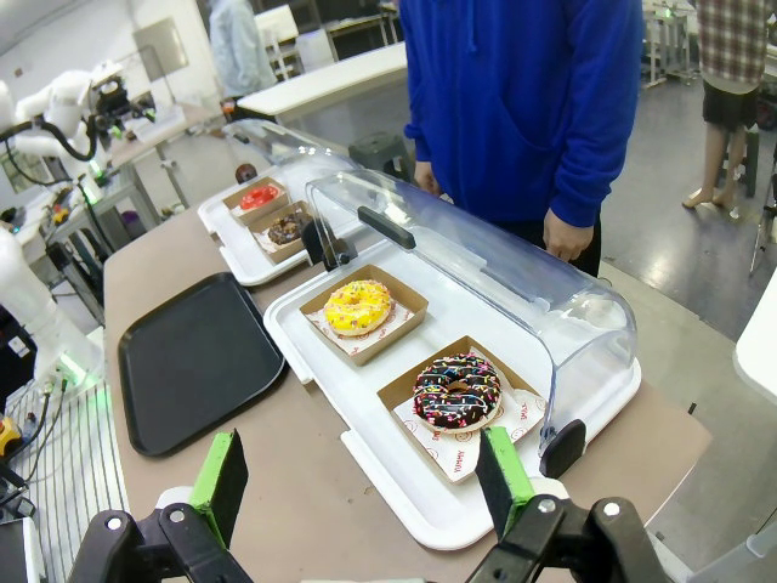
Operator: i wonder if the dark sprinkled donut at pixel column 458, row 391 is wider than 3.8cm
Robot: Yes.
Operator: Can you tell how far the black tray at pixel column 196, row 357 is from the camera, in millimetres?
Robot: It's 642mm away.
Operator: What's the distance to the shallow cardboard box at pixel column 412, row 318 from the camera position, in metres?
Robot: Roughly 0.553m from the viewpoint.
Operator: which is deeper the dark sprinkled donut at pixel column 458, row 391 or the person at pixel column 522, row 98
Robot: The person is deeper.
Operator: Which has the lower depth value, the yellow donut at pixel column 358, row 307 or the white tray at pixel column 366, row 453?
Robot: The white tray.
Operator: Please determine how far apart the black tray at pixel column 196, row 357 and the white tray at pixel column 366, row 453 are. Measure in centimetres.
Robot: Around 35.7cm, point to point.
